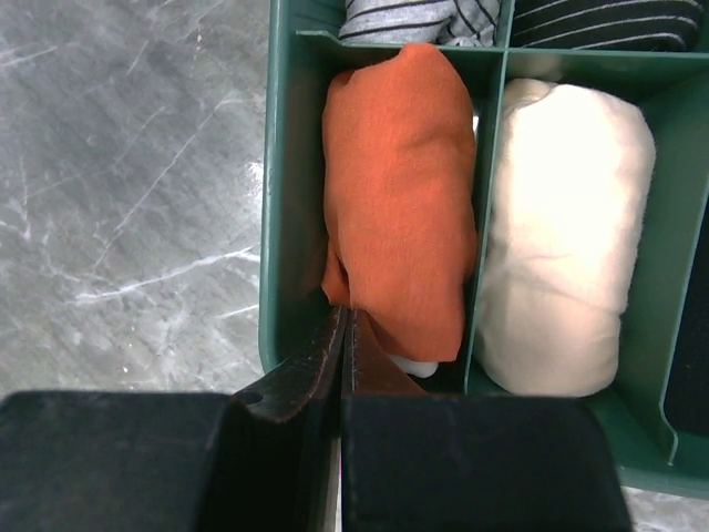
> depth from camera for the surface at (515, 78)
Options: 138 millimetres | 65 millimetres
138 millimetres
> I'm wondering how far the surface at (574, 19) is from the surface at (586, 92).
22 millimetres
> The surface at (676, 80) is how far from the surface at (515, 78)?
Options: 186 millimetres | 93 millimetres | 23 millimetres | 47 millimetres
47 millimetres
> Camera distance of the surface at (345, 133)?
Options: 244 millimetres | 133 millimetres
133 millimetres
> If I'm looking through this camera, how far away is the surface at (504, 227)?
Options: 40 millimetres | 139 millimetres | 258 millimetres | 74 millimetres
139 millimetres
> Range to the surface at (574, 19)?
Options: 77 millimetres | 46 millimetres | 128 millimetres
128 millimetres
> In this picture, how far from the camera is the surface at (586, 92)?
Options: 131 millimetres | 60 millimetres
131 millimetres
